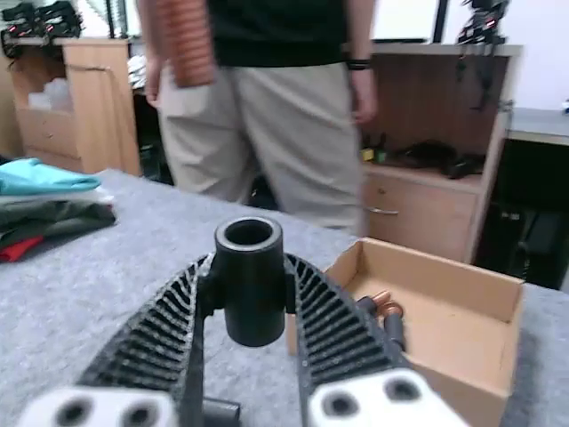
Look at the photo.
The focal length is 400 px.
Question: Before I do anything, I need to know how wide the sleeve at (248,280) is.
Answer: 2.0 centimeters.

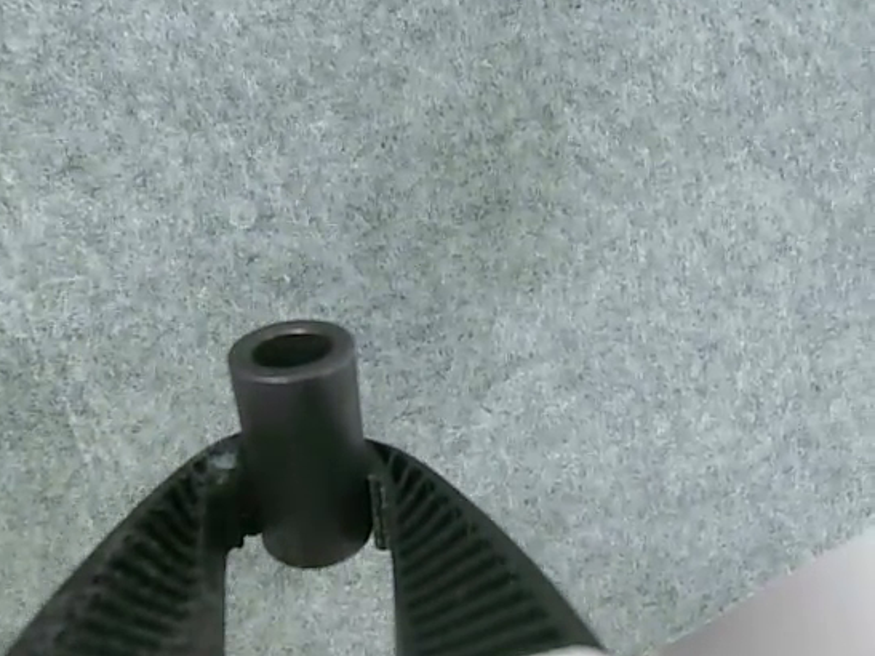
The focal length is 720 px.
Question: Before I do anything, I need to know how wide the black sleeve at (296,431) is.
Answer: 2.1 centimeters.

